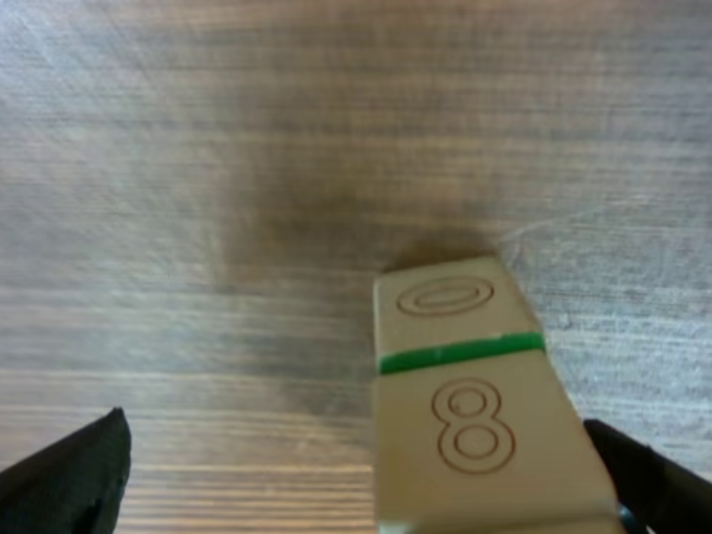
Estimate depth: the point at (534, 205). 0.105 m.
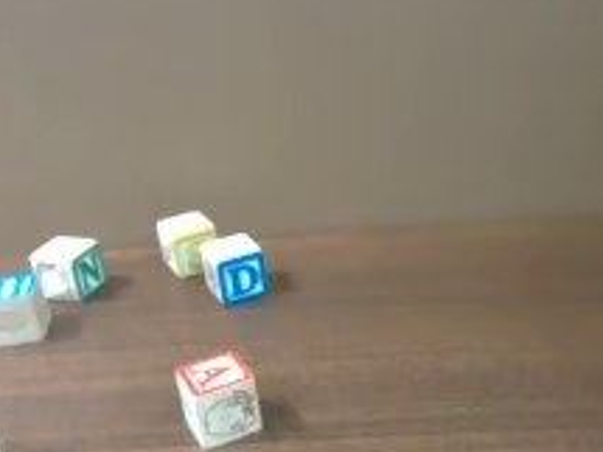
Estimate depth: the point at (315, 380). 0.470 m.
